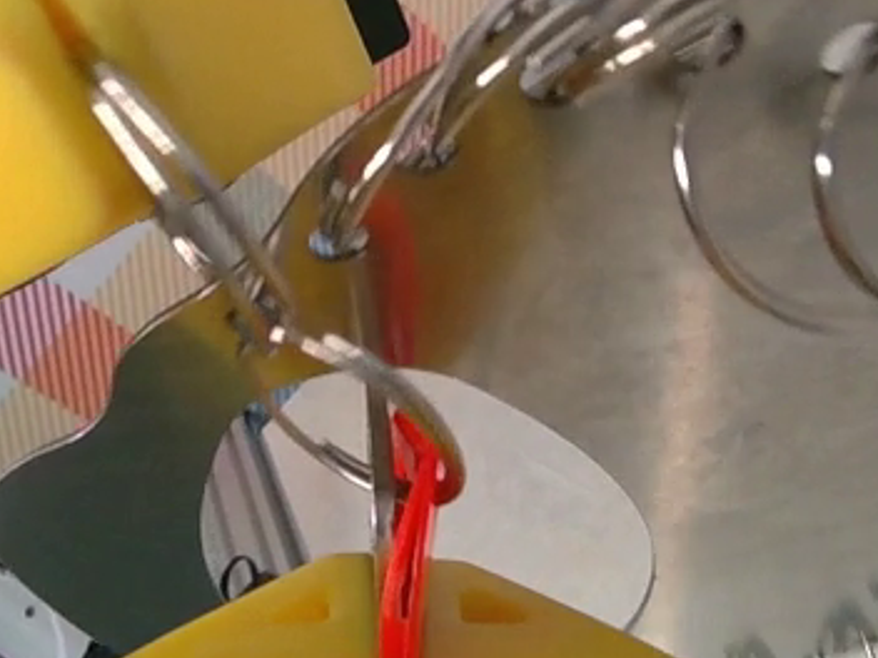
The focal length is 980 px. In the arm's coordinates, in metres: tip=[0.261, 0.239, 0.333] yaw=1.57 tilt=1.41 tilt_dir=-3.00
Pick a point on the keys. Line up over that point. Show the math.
Keys: pixel (400, 631)
Spot straight below the gripper: (398, 617)
Offset right in the image ≈ 0.012 m
Offset up in the image ≈ -0.013 m
Image right, in the arm's axes = (cos(yaw), sin(yaw)) = (cos(1.57), sin(1.57)) = (0.001, 1.000)
Image up, in the arm's axes = (-sin(yaw), cos(yaw)) = (-1.000, 0.001)
Move = offset right × image right + offset up × image up = 0.012 × (0.001, 1.000) + (-0.013) × (-1.000, 0.001) = (0.013, 0.012) m
New position = tip + move = (0.261, 0.239) + (0.013, 0.012) = (0.274, 0.251) m
Length of the move = √(0.013² + 0.012²) = 0.018 m
Lined up already (within 0.02 m)? 0.018 < 0.02, so yes
